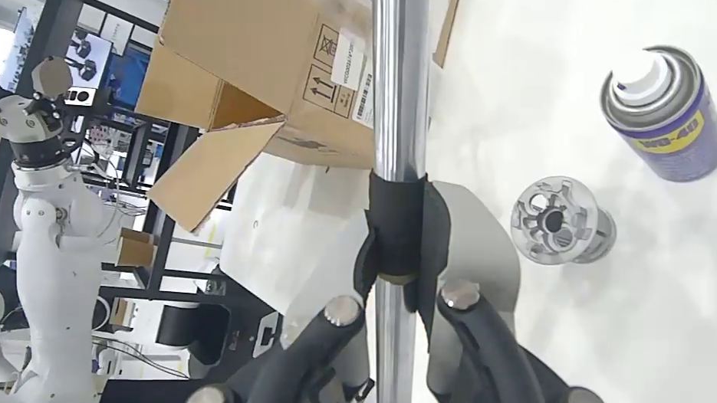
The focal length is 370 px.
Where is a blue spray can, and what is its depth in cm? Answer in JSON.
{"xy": [656, 100], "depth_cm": 16.6}
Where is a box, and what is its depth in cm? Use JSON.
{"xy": [243, 58], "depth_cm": 26.7}
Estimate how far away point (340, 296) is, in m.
0.088
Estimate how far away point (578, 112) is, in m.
0.298
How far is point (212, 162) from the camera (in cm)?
37.2
